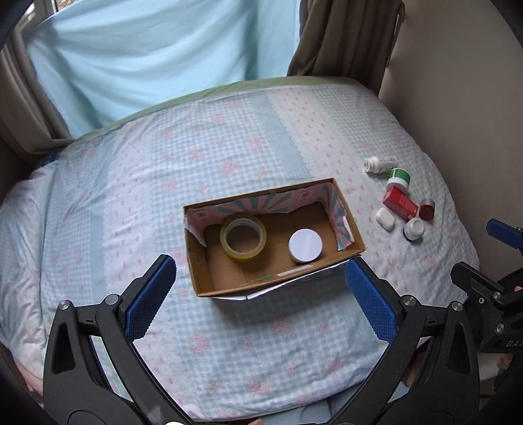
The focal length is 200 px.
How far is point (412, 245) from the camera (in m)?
0.420
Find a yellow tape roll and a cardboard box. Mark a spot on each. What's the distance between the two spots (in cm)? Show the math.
Yellow tape roll: at (242, 219), depth ≈ 42.6 cm
Cardboard box: at (216, 275), depth ≈ 40.1 cm
Gap in the image plane ≈ 13.1 cm
Depth gap = 42.6 − 40.1 = 2.5 cm
Straight-line distance = √(gap in the image plane² + depth gap²) = √(13.1² + 2.5²) = 13.3 cm
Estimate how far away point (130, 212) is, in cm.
46.5
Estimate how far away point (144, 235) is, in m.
0.437
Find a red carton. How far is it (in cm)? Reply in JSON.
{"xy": [398, 202], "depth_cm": 44.6}
